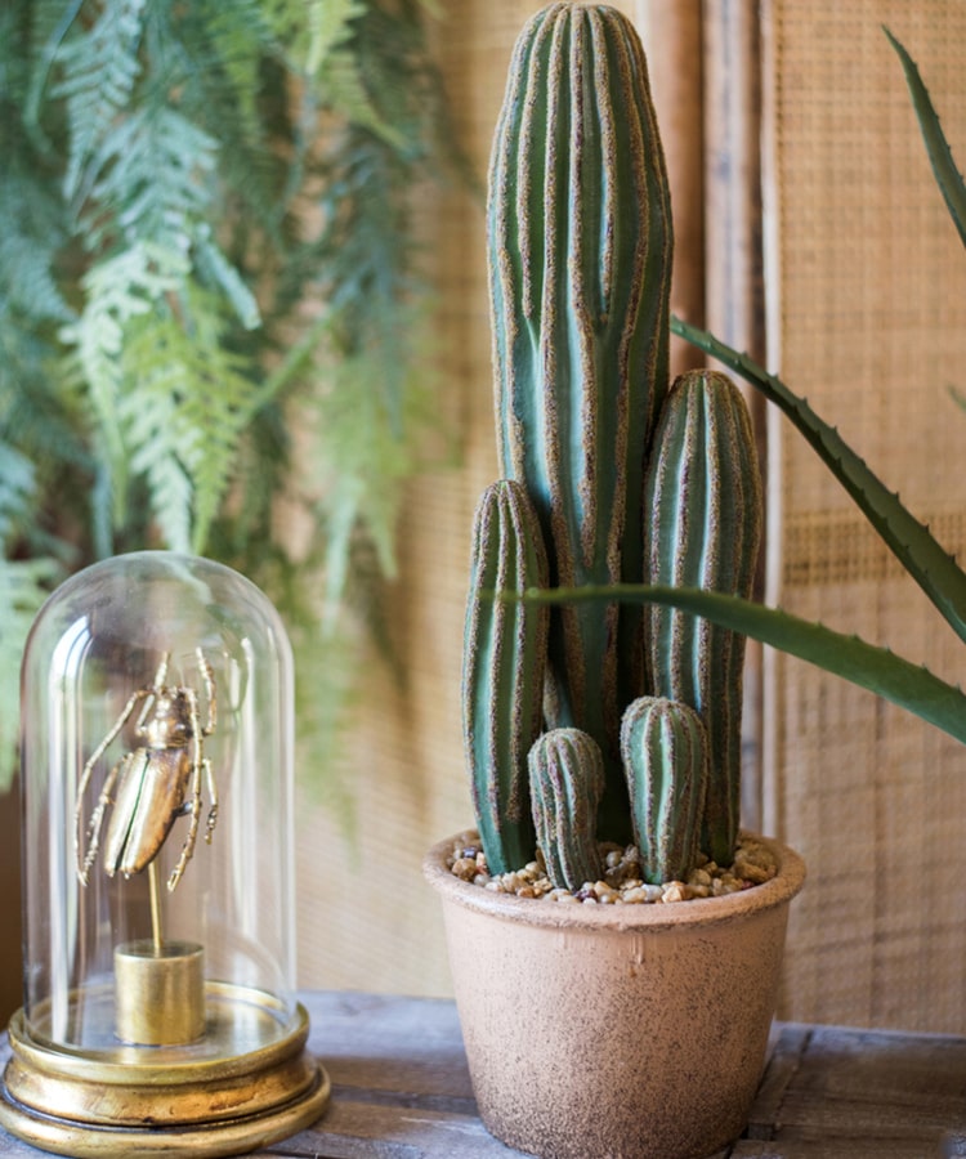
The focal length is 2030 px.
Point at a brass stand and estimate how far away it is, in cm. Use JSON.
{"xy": [159, 993], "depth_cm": 85.3}
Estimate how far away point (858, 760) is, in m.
1.03
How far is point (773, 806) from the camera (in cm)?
102.1
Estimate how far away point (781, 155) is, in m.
0.99
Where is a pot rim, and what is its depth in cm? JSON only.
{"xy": [618, 912], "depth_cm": 77.2}
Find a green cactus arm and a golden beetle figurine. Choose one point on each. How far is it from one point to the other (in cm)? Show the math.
Green cactus arm: at (501, 672), depth ≈ 81.3 cm
Golden beetle figurine: at (152, 779), depth ≈ 85.6 cm
Offset in the image plane ≈ 15.4 cm
Depth offset = 85.6 - 81.3 = 4.3 cm
Straight-line distance = √(offset in the image plane² + depth offset²) = √(15.4² + 4.3²) = 16.0 cm
